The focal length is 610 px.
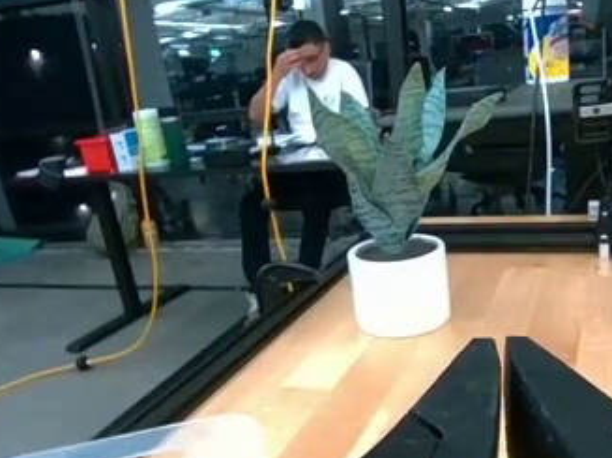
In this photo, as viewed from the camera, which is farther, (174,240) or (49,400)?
(174,240)

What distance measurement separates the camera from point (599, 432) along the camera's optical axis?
62 millimetres

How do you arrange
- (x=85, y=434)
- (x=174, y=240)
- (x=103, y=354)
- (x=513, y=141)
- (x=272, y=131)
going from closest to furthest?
(x=513, y=141) < (x=85, y=434) < (x=272, y=131) < (x=103, y=354) < (x=174, y=240)

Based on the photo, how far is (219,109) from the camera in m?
3.70

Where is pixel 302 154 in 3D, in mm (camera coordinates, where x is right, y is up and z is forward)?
(-3, 259, 2179)

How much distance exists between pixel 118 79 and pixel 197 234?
99.8 centimetres

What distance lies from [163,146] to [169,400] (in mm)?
1964

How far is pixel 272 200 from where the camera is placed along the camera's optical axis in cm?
212.7

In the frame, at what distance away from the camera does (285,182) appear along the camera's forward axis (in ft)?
7.54

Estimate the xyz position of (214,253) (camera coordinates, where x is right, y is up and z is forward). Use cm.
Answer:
(-54.0, -15.5, 390.4)

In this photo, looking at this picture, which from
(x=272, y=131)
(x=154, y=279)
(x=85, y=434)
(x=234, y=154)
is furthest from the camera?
(x=154, y=279)

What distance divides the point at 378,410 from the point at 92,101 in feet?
12.74

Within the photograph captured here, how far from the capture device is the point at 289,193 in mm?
2322

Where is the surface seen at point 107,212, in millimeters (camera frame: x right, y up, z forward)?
(-856, 69, 2916)

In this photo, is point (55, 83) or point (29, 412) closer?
point (29, 412)

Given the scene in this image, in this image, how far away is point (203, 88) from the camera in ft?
12.18

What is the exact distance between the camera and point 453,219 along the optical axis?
2.828 ft

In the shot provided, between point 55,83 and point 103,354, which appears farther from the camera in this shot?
point 55,83

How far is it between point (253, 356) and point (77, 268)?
12.069 feet

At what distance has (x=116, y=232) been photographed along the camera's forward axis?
9.683ft

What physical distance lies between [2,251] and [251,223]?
8.177ft

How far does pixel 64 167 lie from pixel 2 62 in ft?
6.50

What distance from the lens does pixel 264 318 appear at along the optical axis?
0.62m
